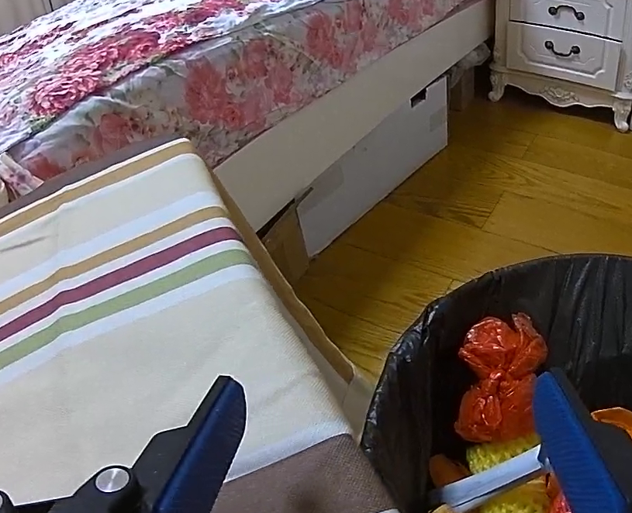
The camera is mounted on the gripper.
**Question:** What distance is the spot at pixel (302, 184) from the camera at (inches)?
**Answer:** Approx. 37.0 in.

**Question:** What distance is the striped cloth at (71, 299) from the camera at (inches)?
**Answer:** Approx. 8.5 in.

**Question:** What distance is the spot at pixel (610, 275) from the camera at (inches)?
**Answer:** Approx. 10.5 in.

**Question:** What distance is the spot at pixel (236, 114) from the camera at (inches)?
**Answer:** Approx. 28.8 in.

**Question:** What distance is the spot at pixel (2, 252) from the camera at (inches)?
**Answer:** Approx. 10.4 in.

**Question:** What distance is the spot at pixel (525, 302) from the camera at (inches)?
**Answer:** Approx. 11.0 in.

